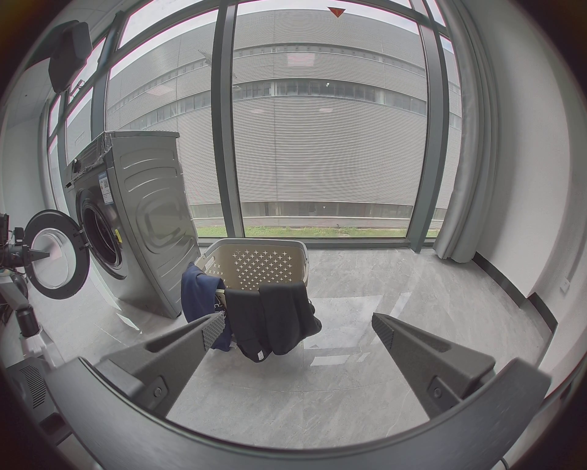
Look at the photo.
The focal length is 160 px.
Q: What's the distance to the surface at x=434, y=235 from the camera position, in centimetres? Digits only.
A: 120.2
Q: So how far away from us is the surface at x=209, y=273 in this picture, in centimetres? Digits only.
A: 55.6
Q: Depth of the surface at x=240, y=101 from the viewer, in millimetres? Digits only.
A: 827
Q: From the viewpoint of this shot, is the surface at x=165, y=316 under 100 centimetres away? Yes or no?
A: yes
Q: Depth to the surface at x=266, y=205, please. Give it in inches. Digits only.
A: 46.3
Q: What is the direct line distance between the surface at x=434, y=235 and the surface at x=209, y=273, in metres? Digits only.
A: 1.788
